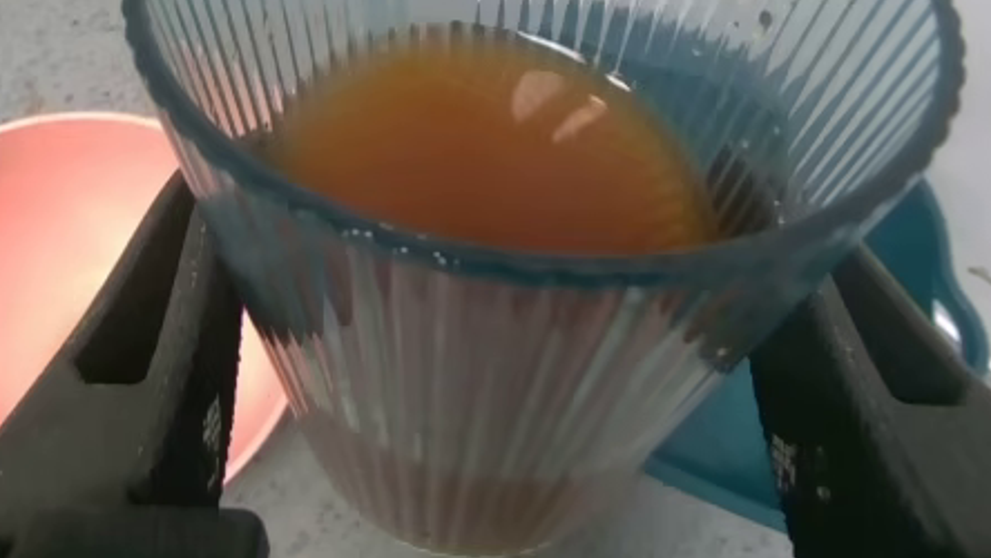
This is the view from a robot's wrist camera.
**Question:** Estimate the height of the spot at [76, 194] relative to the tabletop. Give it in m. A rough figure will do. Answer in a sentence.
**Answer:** Measured up from the tabletop, the spot at [76, 194] is at 0.04 m.

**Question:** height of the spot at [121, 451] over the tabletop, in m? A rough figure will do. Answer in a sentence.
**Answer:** The spot at [121, 451] is 0.22 m above the tabletop.

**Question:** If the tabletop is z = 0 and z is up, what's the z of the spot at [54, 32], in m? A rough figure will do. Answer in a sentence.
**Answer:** The spot at [54, 32] is 0.00 m above the tabletop.

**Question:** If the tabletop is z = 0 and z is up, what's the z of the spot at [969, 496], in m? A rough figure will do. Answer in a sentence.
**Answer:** Relative to the tabletop, the height of the spot at [969, 496] is 0.24 m.

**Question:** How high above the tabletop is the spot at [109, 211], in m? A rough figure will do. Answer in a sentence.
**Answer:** Measured up from the tabletop, the spot at [109, 211] is at 0.03 m.

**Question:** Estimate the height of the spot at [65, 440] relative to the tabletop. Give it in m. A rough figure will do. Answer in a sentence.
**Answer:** The spot at [65, 440] is 0.22 m above the tabletop.

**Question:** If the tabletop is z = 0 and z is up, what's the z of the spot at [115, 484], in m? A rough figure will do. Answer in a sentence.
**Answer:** The spot at [115, 484] is 0.23 m above the tabletop.

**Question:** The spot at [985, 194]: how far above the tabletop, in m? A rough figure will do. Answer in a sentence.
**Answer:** The spot at [985, 194] is 0.08 m above the tabletop.

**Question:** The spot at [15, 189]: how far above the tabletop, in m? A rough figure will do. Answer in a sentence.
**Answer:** Measured up from the tabletop, the spot at [15, 189] is at 0.05 m.

